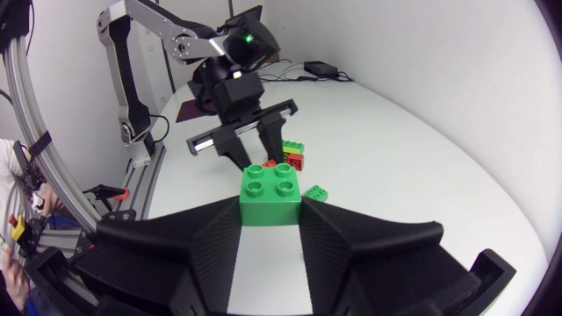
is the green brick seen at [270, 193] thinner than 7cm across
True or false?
True.

